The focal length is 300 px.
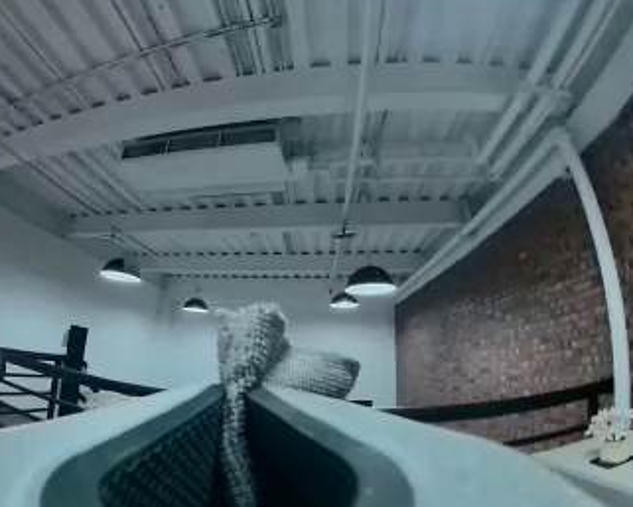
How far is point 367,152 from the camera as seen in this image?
8.231 feet

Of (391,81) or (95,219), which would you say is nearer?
(391,81)

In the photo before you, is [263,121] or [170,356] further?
[170,356]

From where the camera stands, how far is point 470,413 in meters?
1.46

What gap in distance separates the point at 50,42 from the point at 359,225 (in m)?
3.47

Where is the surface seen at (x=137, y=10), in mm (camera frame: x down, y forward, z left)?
(-1454, 1216, 974)

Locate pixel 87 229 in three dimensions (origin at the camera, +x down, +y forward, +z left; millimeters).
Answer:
(-325, 3520, 3329)

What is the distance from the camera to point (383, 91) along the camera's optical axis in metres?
1.74

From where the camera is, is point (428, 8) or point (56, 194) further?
point (56, 194)

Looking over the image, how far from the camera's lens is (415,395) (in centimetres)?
525.5

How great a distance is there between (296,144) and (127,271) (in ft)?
8.16

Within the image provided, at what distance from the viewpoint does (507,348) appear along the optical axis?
9.152 ft

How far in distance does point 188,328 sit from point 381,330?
389.0 centimetres

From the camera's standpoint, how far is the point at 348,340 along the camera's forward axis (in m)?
5.91

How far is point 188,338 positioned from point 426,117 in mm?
5513

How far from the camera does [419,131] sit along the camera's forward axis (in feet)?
8.26

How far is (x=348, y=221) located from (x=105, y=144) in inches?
110.70

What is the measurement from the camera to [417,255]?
5478mm

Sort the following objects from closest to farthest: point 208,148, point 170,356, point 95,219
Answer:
point 208,148, point 95,219, point 170,356

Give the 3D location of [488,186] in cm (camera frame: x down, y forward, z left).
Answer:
(-72.4, 328.2, -197.2)

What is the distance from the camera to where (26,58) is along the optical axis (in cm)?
122.4

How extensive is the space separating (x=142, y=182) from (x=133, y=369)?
4.47 meters

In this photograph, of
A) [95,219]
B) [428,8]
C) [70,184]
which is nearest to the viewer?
[428,8]
